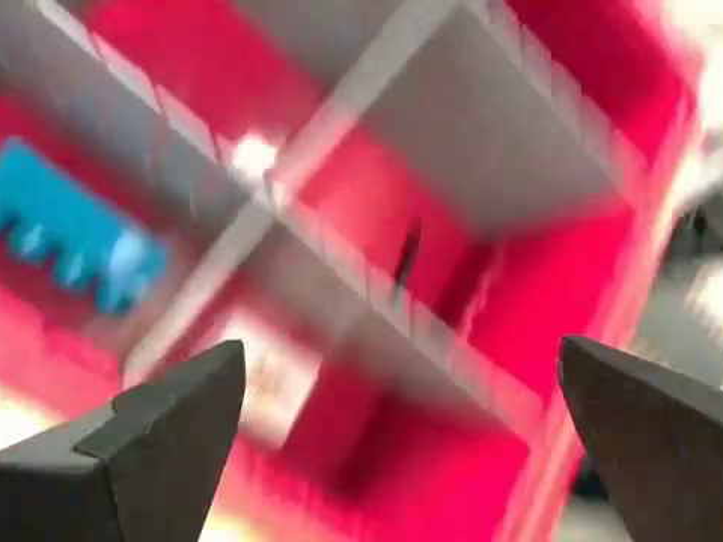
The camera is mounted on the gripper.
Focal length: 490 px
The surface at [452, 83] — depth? That's 355 mm.
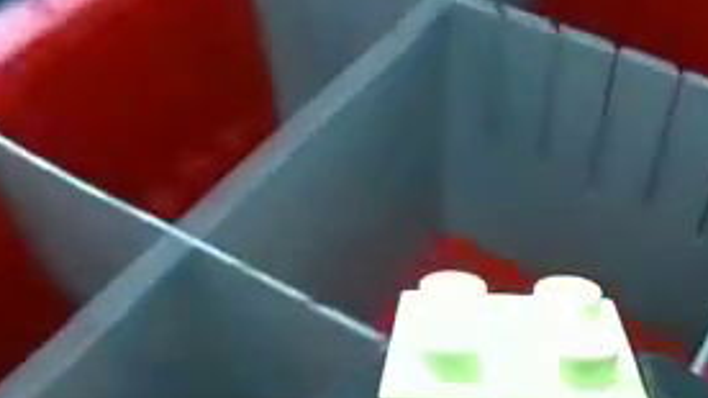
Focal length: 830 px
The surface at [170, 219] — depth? That's 497 mm.
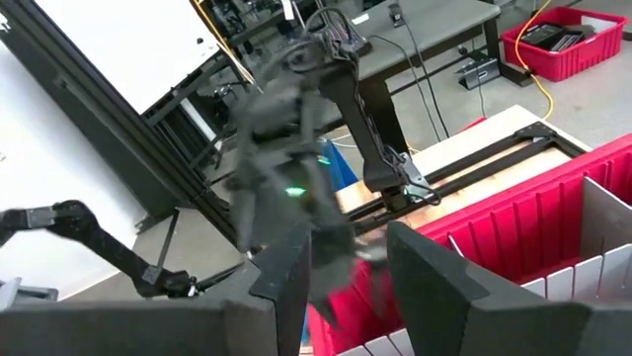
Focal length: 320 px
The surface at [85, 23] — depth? That's 2073 mm.
